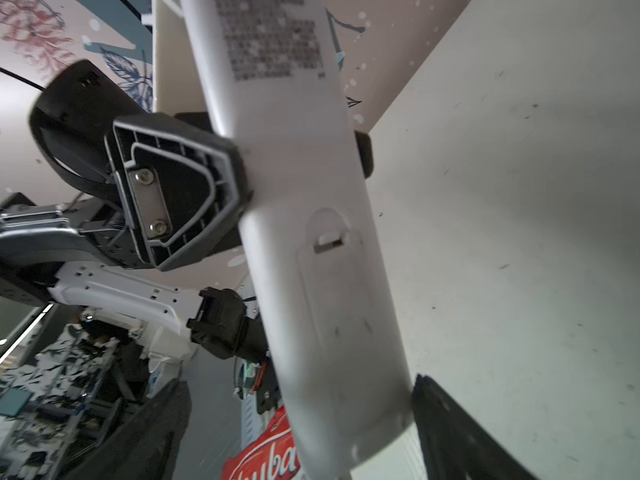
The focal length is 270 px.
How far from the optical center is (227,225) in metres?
0.09

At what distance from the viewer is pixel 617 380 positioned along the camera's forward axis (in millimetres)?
183

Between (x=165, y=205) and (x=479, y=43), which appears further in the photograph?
(x=479, y=43)

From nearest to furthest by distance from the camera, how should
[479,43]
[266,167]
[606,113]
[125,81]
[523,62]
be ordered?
[266,167] < [606,113] < [523,62] < [479,43] < [125,81]

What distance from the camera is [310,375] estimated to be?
0.284 ft

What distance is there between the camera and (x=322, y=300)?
87 mm

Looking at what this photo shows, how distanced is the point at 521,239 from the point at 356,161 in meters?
0.24

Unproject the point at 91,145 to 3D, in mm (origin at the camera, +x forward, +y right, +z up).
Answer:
(165, -150, 58)

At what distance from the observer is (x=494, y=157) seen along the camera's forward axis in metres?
0.33

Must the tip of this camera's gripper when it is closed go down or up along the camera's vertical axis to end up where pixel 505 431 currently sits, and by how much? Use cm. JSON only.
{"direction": "down", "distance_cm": 8.1}

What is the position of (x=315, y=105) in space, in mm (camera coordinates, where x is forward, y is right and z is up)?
(89, -2, 42)

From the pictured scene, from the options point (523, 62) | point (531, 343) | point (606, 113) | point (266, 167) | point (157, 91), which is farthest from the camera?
point (523, 62)

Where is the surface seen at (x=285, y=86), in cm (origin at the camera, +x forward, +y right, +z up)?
(8.6, -1.1, 4.7)

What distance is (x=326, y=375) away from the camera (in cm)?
8.7

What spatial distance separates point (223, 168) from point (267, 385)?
423mm

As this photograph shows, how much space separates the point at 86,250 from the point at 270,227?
0.881ft

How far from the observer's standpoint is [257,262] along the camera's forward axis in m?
0.09

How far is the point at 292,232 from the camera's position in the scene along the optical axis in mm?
85

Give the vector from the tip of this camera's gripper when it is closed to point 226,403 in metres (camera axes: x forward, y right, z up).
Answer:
(0.414, -0.173, -0.243)

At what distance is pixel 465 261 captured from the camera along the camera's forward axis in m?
0.29

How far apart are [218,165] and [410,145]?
0.45 metres

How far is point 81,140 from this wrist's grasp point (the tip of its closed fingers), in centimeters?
19.5

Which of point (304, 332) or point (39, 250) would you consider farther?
point (39, 250)

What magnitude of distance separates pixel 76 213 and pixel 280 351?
0.963 ft

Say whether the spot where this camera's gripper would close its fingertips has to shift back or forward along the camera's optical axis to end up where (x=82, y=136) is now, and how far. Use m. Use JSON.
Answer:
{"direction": "forward", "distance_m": 0.066}

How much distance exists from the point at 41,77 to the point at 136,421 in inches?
28.31
